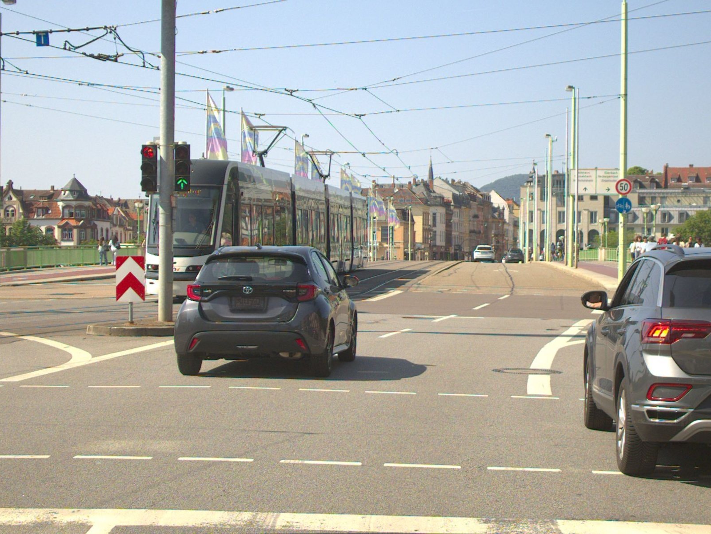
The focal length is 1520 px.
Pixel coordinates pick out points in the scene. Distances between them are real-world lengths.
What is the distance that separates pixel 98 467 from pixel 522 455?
3.14 m

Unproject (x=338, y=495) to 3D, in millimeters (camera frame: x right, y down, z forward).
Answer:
(-105, 1382, 9298)

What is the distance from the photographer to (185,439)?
11.7 m

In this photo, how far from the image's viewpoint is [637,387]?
10.3 meters

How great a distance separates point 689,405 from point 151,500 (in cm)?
333

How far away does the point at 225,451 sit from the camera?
36.9ft

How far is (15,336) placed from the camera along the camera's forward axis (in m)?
24.8

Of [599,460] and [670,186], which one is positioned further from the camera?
[670,186]

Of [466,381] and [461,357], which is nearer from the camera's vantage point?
[466,381]

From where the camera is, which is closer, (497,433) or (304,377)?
(497,433)

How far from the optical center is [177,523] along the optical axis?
8278 millimetres

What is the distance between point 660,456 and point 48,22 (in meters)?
22.2

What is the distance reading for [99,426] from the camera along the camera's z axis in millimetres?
12486

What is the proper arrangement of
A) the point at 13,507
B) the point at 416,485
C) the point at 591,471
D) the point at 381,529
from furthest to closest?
the point at 591,471
the point at 416,485
the point at 13,507
the point at 381,529

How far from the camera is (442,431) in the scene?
12.4 meters

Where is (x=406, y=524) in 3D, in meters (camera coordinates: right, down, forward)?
(0.28, 1.40, 8.32)

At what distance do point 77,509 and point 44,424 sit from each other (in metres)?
4.04

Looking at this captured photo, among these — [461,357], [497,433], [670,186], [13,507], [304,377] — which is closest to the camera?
[13,507]

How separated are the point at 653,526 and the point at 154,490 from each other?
9.97 ft

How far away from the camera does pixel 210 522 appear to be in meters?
8.30

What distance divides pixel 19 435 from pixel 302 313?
4.88 m

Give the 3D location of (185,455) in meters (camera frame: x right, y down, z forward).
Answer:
(-1.21, 1.33, 10.82)

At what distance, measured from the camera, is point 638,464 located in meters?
10.1
